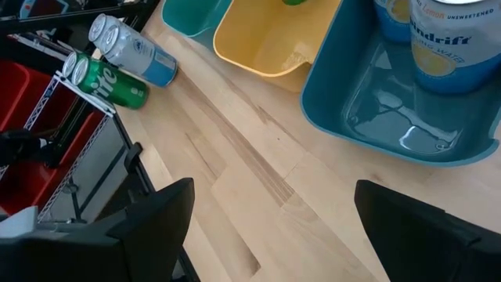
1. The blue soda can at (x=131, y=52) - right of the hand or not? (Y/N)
N
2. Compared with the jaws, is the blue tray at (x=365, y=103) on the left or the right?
Pretty sure it's right.
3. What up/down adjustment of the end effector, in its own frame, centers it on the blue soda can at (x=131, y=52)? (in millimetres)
Move 50 mm up.
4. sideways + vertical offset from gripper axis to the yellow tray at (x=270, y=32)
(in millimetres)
You'd move 17 mm right and 77 mm up.
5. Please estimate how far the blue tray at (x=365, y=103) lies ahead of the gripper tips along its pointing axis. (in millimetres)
Approximately 179 mm.
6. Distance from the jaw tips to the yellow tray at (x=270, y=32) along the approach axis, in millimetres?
311 mm.
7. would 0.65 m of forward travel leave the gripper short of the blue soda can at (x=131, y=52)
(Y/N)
N
